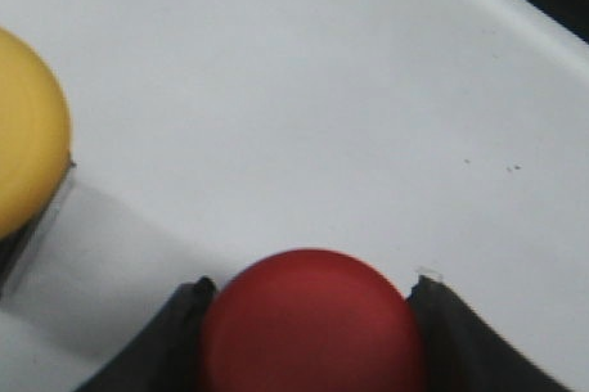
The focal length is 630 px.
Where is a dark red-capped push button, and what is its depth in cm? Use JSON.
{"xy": [311, 372], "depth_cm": 9.6}
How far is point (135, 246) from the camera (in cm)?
17.2
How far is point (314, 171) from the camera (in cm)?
19.5
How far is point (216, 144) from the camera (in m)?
0.19
